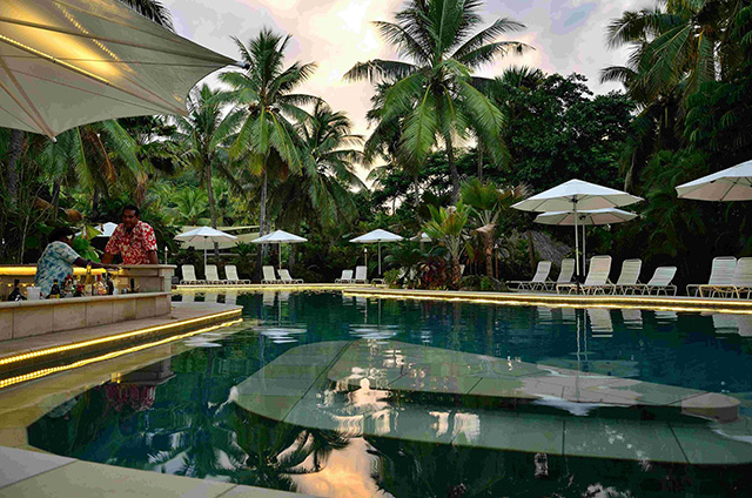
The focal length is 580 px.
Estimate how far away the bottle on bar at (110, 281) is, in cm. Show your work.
Edge pixels: (107, 271), (110, 295)
Physical span ≈ 35.4 cm
Apparent span = √((110 − 107)² + (295 − 271)²) = 24 px
Distance = focal length × physical span / apparent span = 580 × 35.4 / 24 = 855.5 cm
